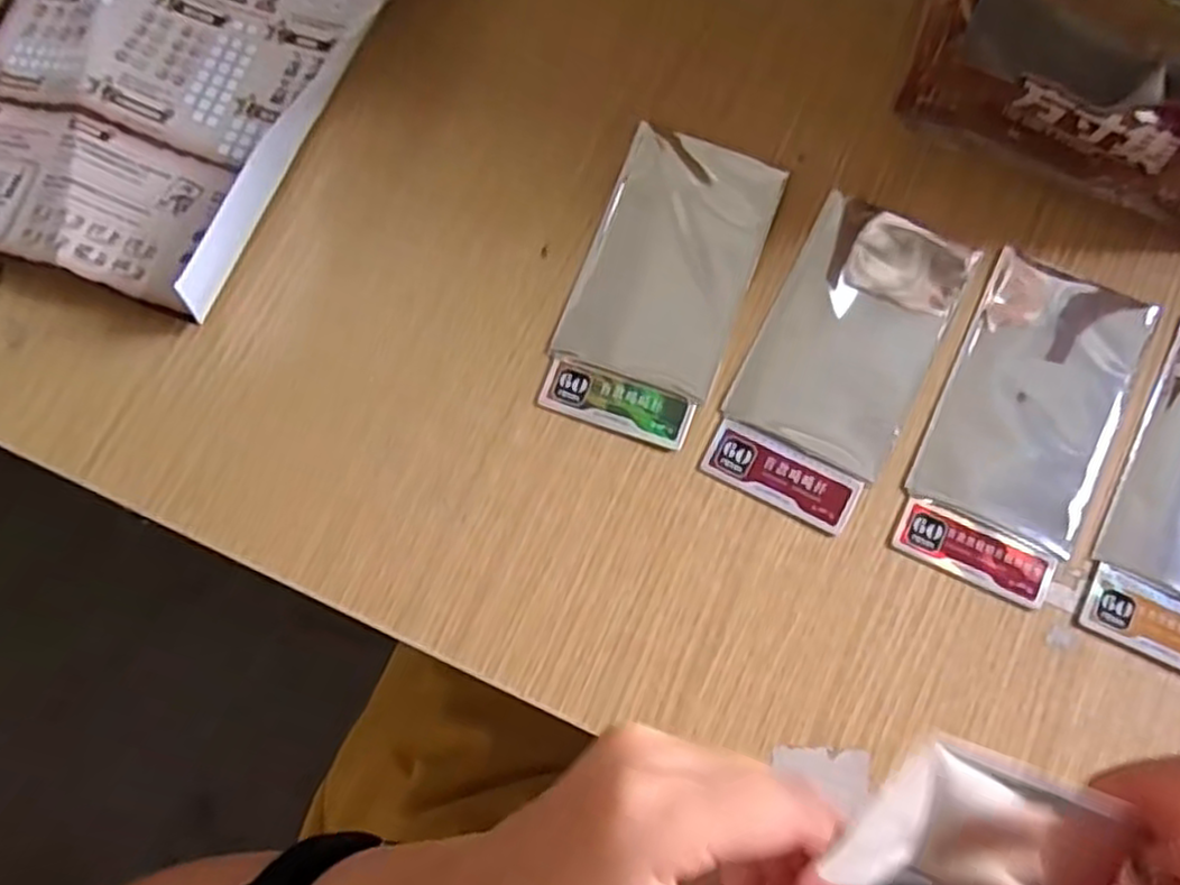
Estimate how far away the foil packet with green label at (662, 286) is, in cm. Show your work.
Edges: (714, 144), (609, 432)
Actual size ≈ 13.6 cm
Apparent size = sqrt((714 - 609)^2 + (432 - 144)^2) = 307 px
Focal length ≈ 780 px
Depth = focal length * actual size / apparent size = 780 * 13.6 / 307 = 34.6 cm
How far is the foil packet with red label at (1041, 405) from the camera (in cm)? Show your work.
Edges: (1082, 281), (961, 581)
Actual size ≈ 13.9 cm
Apparent size = sqrt((1082 - 961)^2 + (581 - 281)^2) = 323 px
Depth = focal length * actual size / apparent size = 780 * 13.9 / 323 = 33.6 cm
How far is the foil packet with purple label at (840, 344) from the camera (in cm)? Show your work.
Edges: (911, 220), (768, 504)
Actual size ≈ 13.8 cm
Apparent size = sqrt((911 - 768)^2 + (504 - 220)^2) = 318 px
Depth = focal length * actual size / apparent size = 780 * 13.8 / 318 = 33.8 cm
